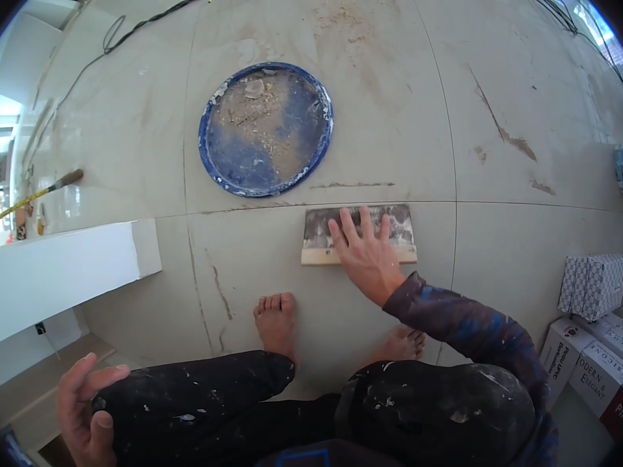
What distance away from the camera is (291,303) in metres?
0.49

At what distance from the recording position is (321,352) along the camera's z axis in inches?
19.55

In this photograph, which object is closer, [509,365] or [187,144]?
[509,365]

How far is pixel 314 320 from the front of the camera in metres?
0.50

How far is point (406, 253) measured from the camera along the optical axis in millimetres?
377

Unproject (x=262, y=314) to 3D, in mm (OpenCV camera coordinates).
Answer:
(-110, 182, 510)

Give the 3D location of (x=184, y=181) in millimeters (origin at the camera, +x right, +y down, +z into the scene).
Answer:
(-315, -130, 525)

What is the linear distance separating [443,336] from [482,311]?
71 millimetres

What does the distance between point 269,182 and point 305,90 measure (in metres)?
0.21

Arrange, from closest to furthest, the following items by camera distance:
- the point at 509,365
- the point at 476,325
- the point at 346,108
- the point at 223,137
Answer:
the point at 509,365, the point at 476,325, the point at 346,108, the point at 223,137

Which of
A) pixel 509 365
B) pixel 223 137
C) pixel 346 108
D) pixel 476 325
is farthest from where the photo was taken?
pixel 223 137

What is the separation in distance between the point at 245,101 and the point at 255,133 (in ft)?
0.27

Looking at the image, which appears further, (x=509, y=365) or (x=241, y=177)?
(x=241, y=177)

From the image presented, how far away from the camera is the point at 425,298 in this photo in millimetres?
309

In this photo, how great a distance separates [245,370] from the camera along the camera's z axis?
0.35 m

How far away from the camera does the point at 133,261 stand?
0.48 m

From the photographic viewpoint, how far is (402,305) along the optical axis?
318 millimetres

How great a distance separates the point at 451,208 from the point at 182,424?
54.1 cm

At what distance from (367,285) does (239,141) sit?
15.14 inches

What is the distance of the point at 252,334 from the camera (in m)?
0.55

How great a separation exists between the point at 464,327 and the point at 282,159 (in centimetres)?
43.3

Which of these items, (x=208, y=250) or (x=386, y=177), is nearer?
(x=386, y=177)

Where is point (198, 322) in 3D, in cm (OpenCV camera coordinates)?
(-31.8, 25.0, 58.8)
